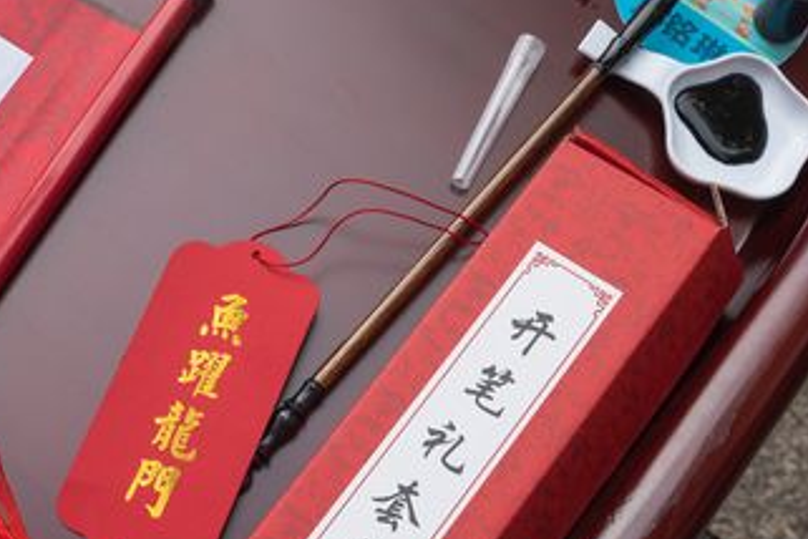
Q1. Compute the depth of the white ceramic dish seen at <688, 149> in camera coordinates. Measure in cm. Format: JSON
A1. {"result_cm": 67.6}

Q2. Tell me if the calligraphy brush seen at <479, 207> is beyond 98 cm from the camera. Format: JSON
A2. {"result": false}

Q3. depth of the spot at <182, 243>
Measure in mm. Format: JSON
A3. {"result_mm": 700}

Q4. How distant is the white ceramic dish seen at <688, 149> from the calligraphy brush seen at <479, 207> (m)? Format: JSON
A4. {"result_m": 0.081}

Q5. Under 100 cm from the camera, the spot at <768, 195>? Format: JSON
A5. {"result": true}

